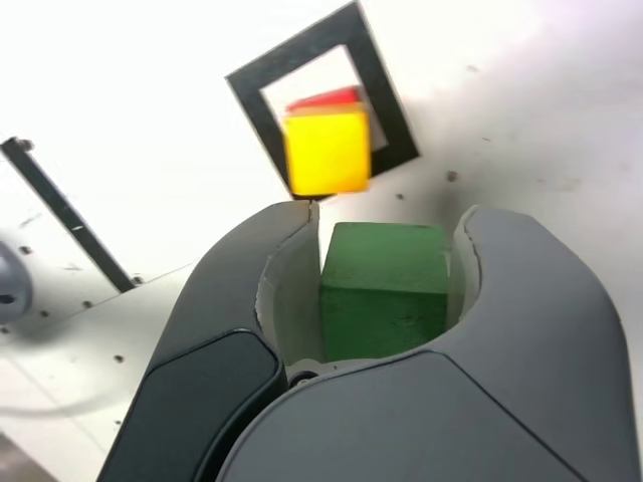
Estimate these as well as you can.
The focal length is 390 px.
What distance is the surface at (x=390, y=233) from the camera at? Close to 5.3 inches.
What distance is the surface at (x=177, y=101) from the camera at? Close to 10.7 inches.
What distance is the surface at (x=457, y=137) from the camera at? Close to 10.3 inches.
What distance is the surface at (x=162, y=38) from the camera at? Close to 10.0 inches.
